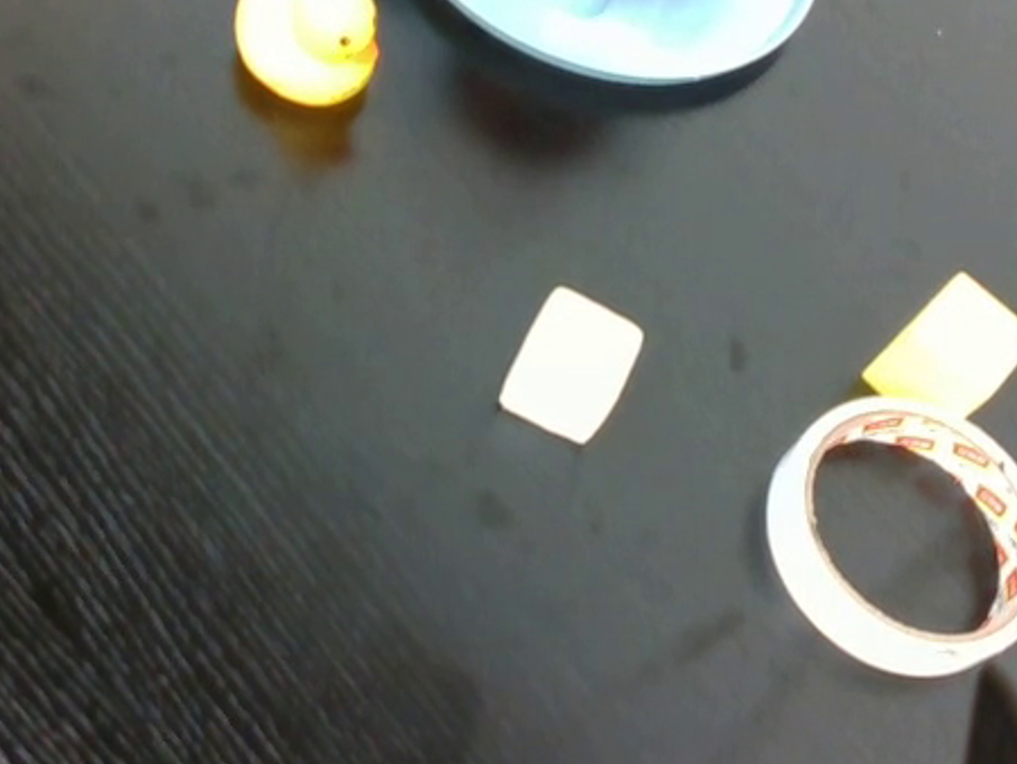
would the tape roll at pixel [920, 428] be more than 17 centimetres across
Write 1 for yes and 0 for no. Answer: 0
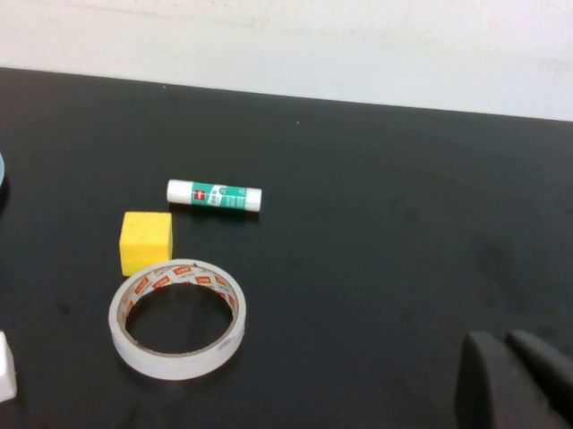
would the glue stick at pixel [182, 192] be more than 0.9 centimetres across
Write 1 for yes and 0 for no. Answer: 1
